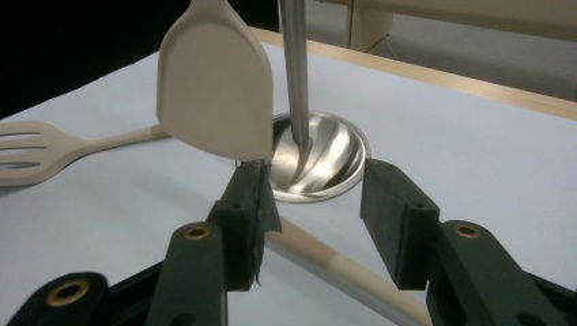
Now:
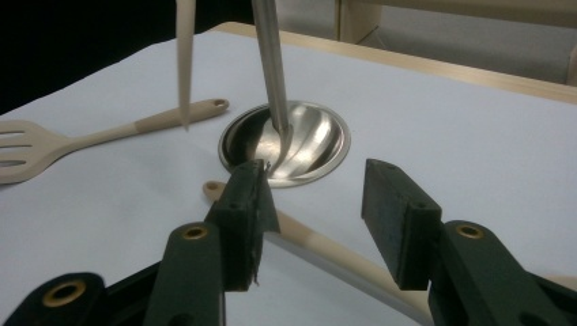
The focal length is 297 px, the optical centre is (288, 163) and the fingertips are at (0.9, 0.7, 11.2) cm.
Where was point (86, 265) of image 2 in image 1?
[91, 266]
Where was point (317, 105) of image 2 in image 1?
[334, 116]
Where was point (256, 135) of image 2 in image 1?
[273, 146]
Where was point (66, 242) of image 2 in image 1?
[74, 246]
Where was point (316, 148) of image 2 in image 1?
[334, 162]
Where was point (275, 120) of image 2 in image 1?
[296, 131]
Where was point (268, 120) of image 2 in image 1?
[287, 131]
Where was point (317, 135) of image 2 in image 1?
[335, 147]
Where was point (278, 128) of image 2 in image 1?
[298, 140]
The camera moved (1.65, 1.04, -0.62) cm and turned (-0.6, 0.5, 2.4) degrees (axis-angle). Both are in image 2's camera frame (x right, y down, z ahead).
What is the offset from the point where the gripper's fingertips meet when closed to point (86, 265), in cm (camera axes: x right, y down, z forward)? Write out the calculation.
In image 1: (91, 266)
Lens distortion: small
Corrected for the turn = (91, 266) rotated by (0.6, -0.5, -2.4) degrees = (92, 271)
Parallax in x = 92 - 86 = 6 px, too small to triangulate
Estimated depth ≈ 24.8 cm
Right of the camera ≈ -17.0 cm
Down from the camera ≈ 8.7 cm
From the fingertips = (right, down, depth) - fingertips = (-17.0, 8.7, 24.8) - (0.9, 0.7, 11.2) = (-17.9, 8.0, 13.6) cm
Between the fingers? no
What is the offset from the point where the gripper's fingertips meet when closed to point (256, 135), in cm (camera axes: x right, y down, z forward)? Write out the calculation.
In image 1: (273, 146)
Lens distortion: small
Corrected for the turn = (273, 146) rotated by (0.6, -0.5, -2.4) degrees = (270, 144)
Parallax in x = 270 - 256 = 14 px
Pixels from centre = 270 - 288 = -18 px
Depth = (focal length * move right - pixels from centre * move ahead) / parallax = (297 * 1.65 - (-18) * (-0.62)) / 14 = (490.05 - 11.16) / 14 = 478.89 / 14 = 34.2 cm
Right of the camera = (x - centre x) * depth / focal length = (256 - 288) * 34.2 / 297 = -3.7 cm
Down from the camera = (y - centre y) * depth / focal length = (135 - 163) * 34.2 / 297 = -3.2 cm
From the fingertips = (right, down, depth) - fingertips = (-3.7, -3.2, 34.2) - (0.9, 0.7, 11.2) = (-4.6, -3.9, 23.0) cm
Between the fingers? no
